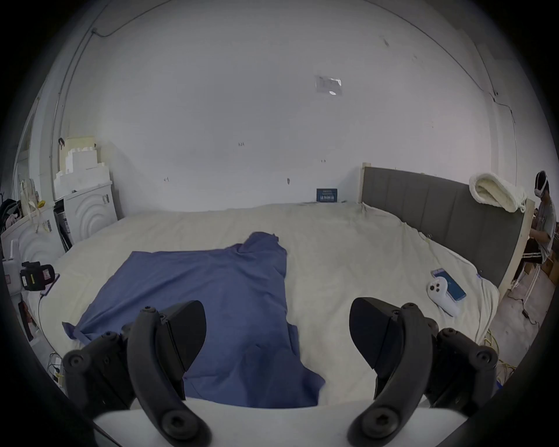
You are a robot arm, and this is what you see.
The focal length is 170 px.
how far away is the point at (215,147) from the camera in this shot 106.8 centimeters.
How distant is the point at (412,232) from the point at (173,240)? 109.6 centimeters.
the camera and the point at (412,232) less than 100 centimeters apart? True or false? True.
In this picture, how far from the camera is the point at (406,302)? 31.3 centimeters.
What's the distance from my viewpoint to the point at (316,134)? 109.8 centimeters.
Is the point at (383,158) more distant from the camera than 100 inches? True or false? False.
